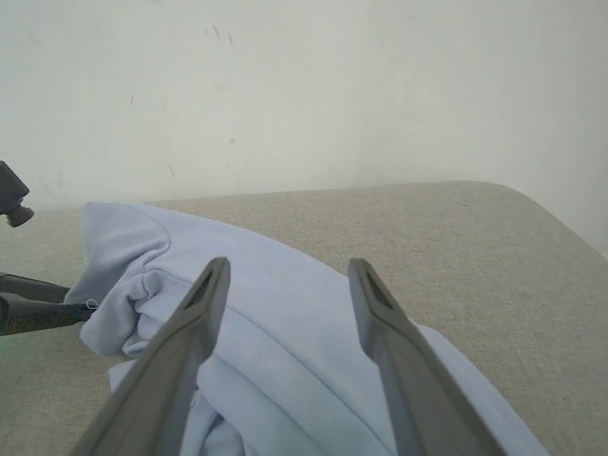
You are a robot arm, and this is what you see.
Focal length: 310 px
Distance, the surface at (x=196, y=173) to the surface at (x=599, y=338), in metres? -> ~0.582 metres
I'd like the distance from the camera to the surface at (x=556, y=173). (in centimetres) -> ~60.1 centimetres
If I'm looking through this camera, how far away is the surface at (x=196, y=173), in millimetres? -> ~580 millimetres
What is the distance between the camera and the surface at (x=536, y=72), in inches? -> ~19.3 inches
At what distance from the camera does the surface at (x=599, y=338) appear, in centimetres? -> ~24.4 centimetres
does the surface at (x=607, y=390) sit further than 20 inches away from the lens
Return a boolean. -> false
